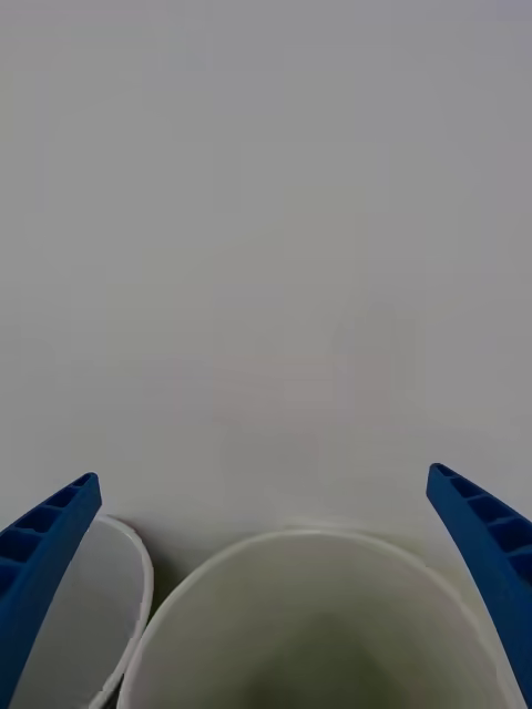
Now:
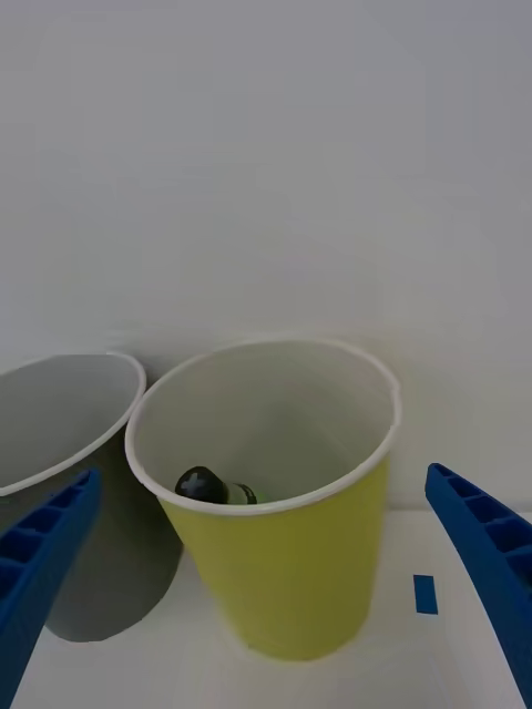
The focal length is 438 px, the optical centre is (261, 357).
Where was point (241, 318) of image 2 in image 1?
[281, 510]
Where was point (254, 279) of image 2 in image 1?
[302, 471]
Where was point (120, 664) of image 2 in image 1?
out of view
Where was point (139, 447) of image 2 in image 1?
out of view
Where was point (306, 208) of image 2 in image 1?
[380, 399]
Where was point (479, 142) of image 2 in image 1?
out of view
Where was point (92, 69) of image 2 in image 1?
[115, 215]
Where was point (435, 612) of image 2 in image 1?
out of view
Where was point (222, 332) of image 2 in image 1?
[255, 522]
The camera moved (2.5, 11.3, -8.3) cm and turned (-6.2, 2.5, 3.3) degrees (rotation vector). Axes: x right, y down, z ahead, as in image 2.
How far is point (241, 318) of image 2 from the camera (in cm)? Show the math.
In image 1: (281, 510)
Lens distortion: small
With the camera's turn undone = (281, 510) rotated by (6.2, -2.5, -3.3) degrees = (269, 458)
Parallax in y = 458 - 318 = 140 px
Pixels from centre = 458 - 357 = 101 px
Depth = (focal length * move down - pixels from centre * move ahead) / parallax = (438 * 11.3 - 101 * (-8.3)) / 140 = (4949.4 - (-838.3)) / 140 = 5787.7 / 140 = 41.3 cm
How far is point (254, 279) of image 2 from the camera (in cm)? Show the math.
In image 1: (302, 471)
Lens distortion: small
With the camera's turn undone = (302, 471) rotated by (6.2, -2.5, -3.3) degrees = (287, 419)
Parallax in y = 419 - 279 = 140 px
Pixels from centre = 419 - 357 = 62 px
Depth = (focal length * move down - pixels from centre * move ahead) / parallax = (438 * 11.3 - 62 * (-8.3)) / 140 = (4949.4 - (-514.6)) / 140 = 5464 / 140 = 39.0 cm
